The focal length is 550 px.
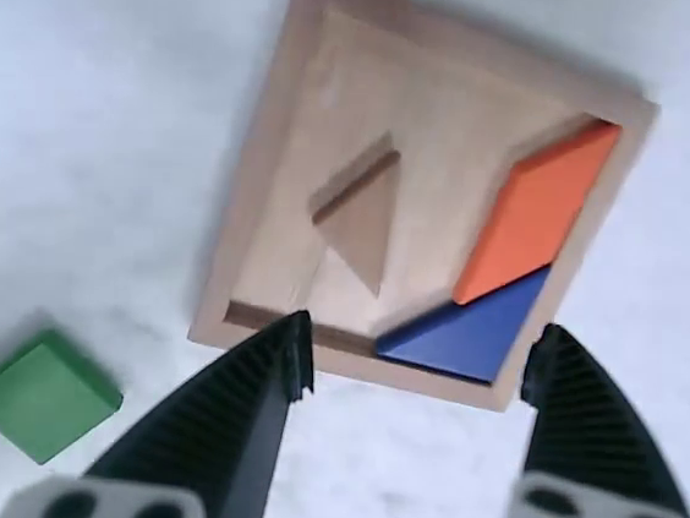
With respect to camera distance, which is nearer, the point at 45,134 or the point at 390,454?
the point at 45,134

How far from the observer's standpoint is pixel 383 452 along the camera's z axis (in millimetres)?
221

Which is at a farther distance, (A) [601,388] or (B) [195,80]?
(B) [195,80]

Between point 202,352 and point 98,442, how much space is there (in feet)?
0.167

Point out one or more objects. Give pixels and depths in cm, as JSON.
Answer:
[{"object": "square wooden tray", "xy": [268, 185], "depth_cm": 17.0}, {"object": "blue triangle", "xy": [464, 332], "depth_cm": 19.9}, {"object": "plain wood triangle", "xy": [360, 210], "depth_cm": 17.8}, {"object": "green square", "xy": [42, 393], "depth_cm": 17.7}, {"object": "orange parallelogram", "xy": [537, 216], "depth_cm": 18.6}]

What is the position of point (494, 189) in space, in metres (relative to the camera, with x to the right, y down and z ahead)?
(0.050, -0.023, 0.185)

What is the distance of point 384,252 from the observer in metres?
0.186

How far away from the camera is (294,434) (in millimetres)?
209

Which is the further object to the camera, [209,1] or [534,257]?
[534,257]

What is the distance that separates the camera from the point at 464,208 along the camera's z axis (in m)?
0.185

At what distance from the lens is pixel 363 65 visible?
0.527ft

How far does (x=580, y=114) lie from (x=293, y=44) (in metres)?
0.095

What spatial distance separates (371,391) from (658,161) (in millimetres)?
131

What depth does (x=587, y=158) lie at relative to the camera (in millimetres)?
182

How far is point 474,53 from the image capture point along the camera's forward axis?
165 millimetres

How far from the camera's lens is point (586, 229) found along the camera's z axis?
0.197 metres

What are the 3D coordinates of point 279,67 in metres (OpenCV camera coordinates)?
(-0.019, -0.055, 0.157)

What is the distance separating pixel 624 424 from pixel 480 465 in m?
0.152
